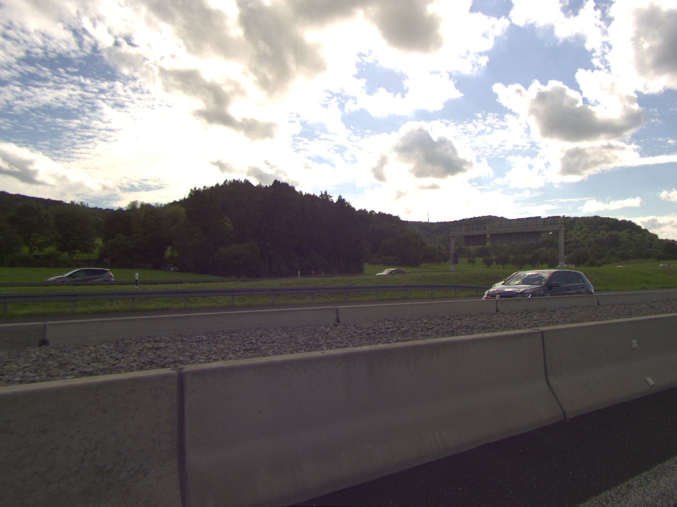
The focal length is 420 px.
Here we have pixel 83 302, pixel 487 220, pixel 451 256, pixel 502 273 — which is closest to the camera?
pixel 83 302

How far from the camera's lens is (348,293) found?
25.0 m

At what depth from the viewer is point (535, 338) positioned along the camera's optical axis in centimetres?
429

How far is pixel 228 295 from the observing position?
21235mm

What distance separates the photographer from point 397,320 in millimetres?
5788

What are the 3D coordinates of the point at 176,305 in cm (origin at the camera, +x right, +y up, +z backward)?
(-658, -204, -1662)

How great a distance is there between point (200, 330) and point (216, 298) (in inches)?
530

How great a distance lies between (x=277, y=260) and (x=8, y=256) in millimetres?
42844

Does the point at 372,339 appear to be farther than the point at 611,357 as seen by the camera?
No

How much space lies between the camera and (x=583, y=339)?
15.4 feet

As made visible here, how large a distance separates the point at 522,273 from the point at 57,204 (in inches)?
3189

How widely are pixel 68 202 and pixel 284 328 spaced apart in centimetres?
8891

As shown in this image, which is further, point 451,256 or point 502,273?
point 451,256

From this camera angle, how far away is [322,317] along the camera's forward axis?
19.2 feet

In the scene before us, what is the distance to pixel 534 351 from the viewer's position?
4.24 m

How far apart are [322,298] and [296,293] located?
354 centimetres

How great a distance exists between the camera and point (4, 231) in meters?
61.5

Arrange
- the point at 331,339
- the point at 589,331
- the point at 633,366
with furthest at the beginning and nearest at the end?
1. the point at 633,366
2. the point at 589,331
3. the point at 331,339

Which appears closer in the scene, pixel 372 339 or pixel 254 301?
pixel 372 339

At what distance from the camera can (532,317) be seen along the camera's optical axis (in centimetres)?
627

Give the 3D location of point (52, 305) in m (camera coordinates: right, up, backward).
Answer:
(-11.91, -2.10, -16.86)

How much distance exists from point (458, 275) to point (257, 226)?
48.8 m

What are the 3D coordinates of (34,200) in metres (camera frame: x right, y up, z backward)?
(-53.20, 8.82, -70.79)
